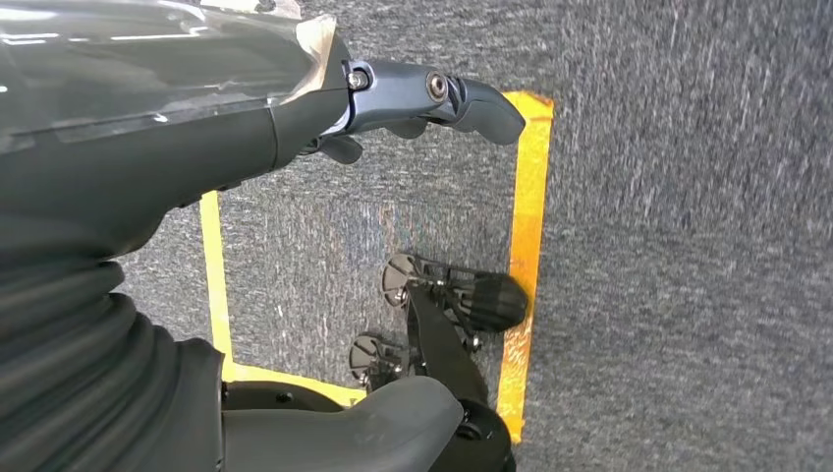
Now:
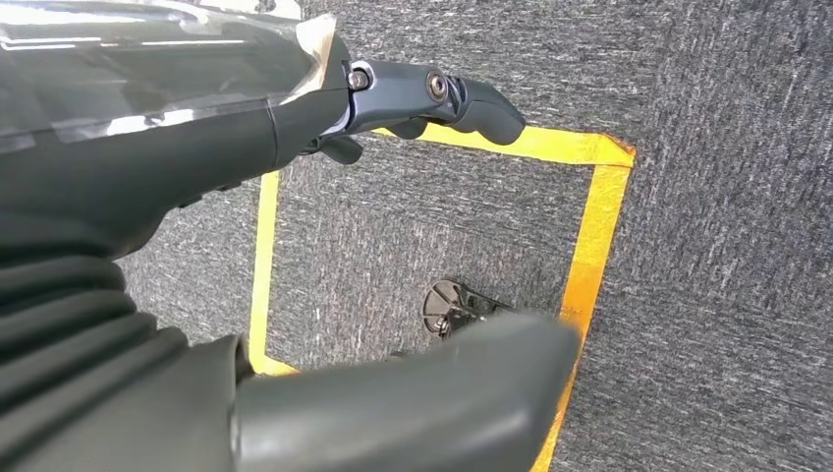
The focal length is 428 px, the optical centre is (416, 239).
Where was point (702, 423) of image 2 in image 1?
[647, 340]
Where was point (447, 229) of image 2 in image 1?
[392, 205]
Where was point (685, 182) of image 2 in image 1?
[600, 125]
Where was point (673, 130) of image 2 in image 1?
[583, 78]
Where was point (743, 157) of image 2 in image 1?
[645, 95]
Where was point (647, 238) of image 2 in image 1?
[576, 182]
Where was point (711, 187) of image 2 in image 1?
[623, 126]
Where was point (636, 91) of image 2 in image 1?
[545, 47]
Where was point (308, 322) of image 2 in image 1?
[272, 320]
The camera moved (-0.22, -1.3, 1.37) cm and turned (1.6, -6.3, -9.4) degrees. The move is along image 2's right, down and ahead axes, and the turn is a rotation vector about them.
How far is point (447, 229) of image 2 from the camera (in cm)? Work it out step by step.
Same point in image 1: (392, 205)
Lens distortion: small
With the camera's turn undone = (392, 205) rotated by (-1.6, 6.3, 9.4) degrees = (444, 217)
Parallax in y = 217 - 229 = -12 px
Pixels from centre = 217 - 239 = -22 px
Depth = (focal length * move down - pixels from centre * move ahead) / parallax = (428 * (-1.3) - (-22) * 1.37) / (-12) = (-556.4 - (-30.14)) / (-12) = -526.26 / (-12) = 43.9 cm
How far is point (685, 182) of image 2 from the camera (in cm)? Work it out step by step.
Same point in image 1: (600, 125)
Lens distortion: small
With the camera's turn undone = (600, 125) rotated by (-1.6, 6.3, 9.4) degrees = (674, 169)
Parallax in y = 169 - 182 = -13 px
Pixels from centre = 169 - 239 = -70 px
Depth = (focal length * move down - pixels from centre * move ahead) / parallax = (428 * (-1.3) - (-70) * 1.37) / (-13) = (-556.4 - (-95.9)) / (-13) = -460.5 / (-13) = 35.4 cm
